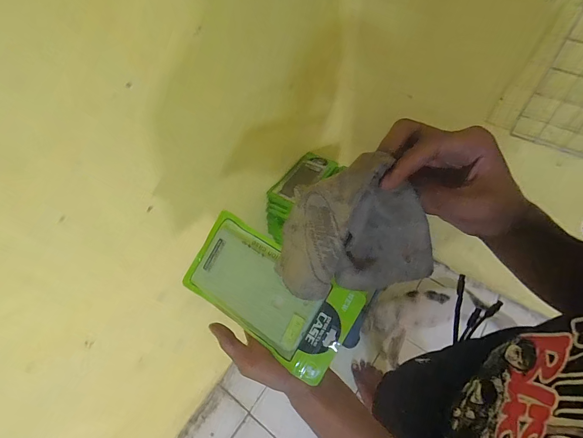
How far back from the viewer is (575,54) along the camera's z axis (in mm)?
645

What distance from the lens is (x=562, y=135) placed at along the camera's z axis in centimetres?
77.4

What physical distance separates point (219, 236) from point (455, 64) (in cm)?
89.8

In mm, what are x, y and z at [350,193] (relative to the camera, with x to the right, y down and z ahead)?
(43, -18, 238)

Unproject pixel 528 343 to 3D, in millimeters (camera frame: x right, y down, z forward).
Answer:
(229, 120, 315)

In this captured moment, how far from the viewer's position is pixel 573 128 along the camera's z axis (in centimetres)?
75.2

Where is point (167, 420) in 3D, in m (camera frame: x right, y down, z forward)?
(-0.480, 0.779, 1.265)

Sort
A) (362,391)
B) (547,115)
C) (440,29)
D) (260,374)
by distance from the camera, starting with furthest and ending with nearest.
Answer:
(362,391) → (440,29) → (547,115) → (260,374)

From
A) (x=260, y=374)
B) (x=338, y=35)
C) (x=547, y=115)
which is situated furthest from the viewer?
(x=338, y=35)

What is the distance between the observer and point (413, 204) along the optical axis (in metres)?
0.250

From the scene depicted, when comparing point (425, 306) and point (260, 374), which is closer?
point (260, 374)

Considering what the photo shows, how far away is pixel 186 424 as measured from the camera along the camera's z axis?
4.253 ft

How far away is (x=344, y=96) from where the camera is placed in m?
1.136

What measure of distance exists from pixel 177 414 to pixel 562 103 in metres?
1.568

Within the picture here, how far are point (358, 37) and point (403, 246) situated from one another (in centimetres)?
84.1

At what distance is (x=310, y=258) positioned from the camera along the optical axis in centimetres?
27.9

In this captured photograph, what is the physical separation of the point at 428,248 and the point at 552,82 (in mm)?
686

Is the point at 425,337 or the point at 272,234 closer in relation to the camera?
the point at 272,234

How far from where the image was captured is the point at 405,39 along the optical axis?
907 mm

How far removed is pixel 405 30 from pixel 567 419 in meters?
0.920

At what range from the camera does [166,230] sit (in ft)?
2.232

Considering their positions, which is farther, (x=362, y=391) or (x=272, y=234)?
(x=362, y=391)

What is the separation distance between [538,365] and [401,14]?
0.837 m
